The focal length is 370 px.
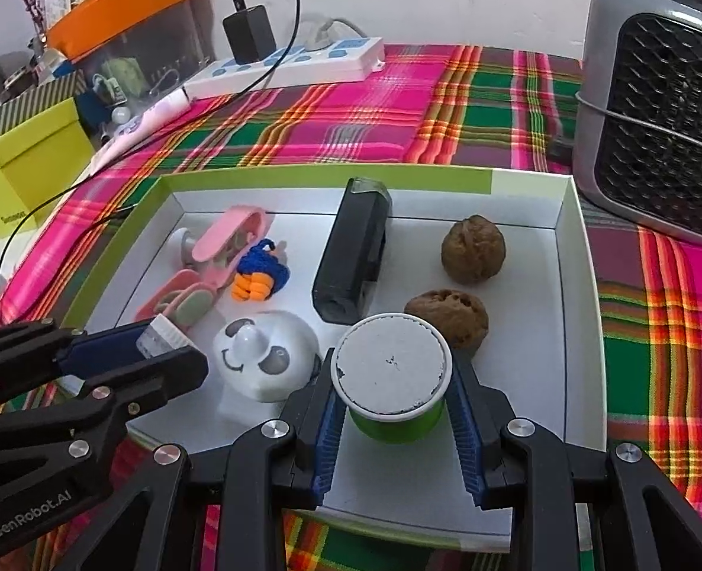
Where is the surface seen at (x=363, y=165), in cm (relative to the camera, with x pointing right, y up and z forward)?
(0.5, 5.6, 16.6)

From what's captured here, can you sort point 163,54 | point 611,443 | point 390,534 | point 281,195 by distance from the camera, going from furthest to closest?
1. point 163,54
2. point 281,195
3. point 611,443
4. point 390,534

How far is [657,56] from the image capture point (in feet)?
0.274

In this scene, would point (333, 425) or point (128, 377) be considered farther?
point (128, 377)

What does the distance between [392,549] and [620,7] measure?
224 mm

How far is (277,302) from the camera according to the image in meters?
0.173

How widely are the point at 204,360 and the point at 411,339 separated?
0.282 ft

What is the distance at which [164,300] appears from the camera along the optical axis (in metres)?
0.172

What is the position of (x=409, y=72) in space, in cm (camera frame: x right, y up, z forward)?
(5.3, 20.8, 31.0)

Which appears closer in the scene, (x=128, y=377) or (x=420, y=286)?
(x=128, y=377)

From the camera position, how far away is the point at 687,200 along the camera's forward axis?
11.4cm

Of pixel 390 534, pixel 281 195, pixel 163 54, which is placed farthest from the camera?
pixel 163 54

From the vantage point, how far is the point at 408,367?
9.7cm

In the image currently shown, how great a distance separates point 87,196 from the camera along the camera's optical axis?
0.312m

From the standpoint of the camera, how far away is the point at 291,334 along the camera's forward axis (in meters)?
0.143

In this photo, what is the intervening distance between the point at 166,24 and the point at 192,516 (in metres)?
0.613

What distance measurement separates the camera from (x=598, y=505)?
5.9 centimetres

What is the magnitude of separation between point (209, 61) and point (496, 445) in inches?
27.25

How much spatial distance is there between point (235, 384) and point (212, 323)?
54 mm

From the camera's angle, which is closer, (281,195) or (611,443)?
(611,443)

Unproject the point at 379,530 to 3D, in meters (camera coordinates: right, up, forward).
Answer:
(0.006, -0.068, 0.085)

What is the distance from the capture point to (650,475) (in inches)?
1.98

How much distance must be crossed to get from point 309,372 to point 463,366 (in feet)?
0.204
